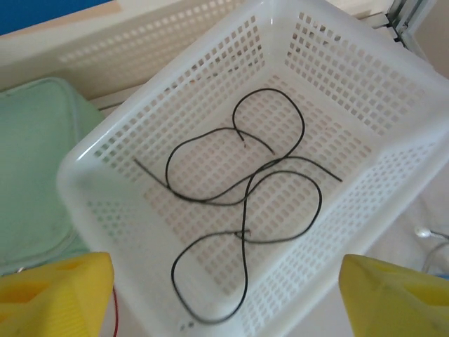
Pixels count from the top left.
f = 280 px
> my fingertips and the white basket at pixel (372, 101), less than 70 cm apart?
yep
